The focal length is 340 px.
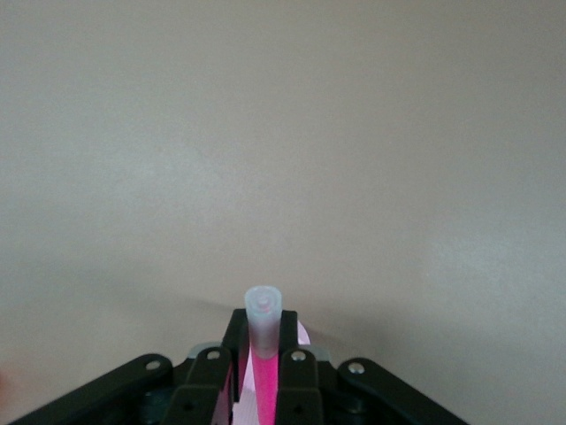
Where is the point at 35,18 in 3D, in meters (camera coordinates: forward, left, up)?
(0.360, 0.263, 0.209)

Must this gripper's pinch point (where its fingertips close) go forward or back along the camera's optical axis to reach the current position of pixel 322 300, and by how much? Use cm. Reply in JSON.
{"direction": "forward", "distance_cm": 17.1}

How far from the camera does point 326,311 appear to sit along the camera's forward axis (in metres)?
0.33

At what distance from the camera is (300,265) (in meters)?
0.34

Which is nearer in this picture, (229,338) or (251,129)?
(229,338)

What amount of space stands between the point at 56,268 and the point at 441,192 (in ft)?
1.29

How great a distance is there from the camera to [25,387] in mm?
325

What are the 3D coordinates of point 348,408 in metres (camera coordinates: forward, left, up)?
(0.107, -0.020, -0.060)

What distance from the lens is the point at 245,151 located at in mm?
349

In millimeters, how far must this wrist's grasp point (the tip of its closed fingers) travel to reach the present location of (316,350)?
55

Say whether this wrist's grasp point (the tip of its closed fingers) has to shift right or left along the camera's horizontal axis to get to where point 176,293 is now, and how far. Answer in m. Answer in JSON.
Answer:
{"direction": "left", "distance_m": 0.096}

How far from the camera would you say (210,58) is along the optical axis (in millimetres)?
358

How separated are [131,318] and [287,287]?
155 mm

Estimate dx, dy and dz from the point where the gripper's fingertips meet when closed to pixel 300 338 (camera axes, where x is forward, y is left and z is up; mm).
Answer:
(138, -23, -46)

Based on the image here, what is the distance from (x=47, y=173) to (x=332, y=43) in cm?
32.4

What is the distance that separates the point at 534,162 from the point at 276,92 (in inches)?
10.88

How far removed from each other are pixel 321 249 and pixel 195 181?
0.14m

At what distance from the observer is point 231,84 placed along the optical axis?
1.166ft

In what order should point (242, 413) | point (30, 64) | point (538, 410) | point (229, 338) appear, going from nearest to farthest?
point (229, 338) < point (242, 413) < point (538, 410) < point (30, 64)

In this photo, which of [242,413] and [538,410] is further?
[538,410]

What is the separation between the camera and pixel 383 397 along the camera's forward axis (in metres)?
0.10

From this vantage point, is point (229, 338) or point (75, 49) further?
point (75, 49)

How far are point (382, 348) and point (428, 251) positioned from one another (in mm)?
105

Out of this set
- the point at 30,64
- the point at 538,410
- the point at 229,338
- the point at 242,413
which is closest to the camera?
the point at 229,338

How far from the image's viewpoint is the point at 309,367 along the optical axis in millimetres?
113

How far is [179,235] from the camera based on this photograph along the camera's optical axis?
1.116 feet

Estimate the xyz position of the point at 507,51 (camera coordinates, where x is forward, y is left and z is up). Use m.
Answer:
(0.361, -0.236, 0.175)
